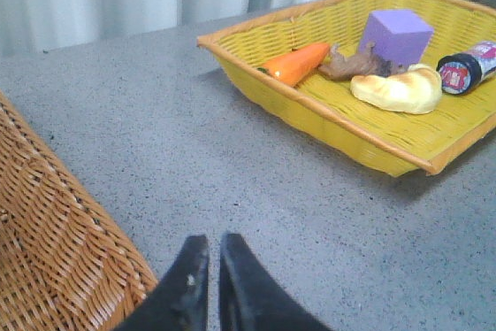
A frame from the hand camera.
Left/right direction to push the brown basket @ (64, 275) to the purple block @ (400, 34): right.
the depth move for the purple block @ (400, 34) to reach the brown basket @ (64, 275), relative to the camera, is closer
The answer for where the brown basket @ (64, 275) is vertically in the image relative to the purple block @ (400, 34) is down.
